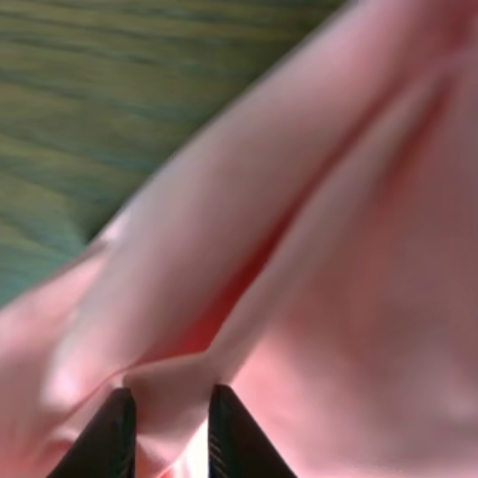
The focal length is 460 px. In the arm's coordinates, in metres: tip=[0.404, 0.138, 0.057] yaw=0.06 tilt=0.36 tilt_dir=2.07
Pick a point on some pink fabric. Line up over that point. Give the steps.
Pink fabric: at (362, 263)
Where the gripper would land: (203, 335)
Error right in the image ~ 0.052 m
Error up in the image ~ 0.026 m
Image right, in the arm's axes = (cos(yaw), sin(yaw)) = (cos(0.06), sin(0.06)) = (0.998, 0.060)
Image up, in the arm's axes = (-sin(yaw), cos(yaw)) = (-0.060, 0.998)
Move = error right * image right + error up * image up = 0.052 * (0.998, 0.060) + 0.026 * (-0.060, 0.998) = (0.050, 0.029) m
Goal = tip + move = (0.404, 0.138) + (0.050, 0.029) = (0.454, 0.167) m
Length of the move = sqrt(0.050**2 + 0.029**2) = 0.058 m
Lined up to begin with (within 0.02 m)? 0.058 >= 0.02, so no
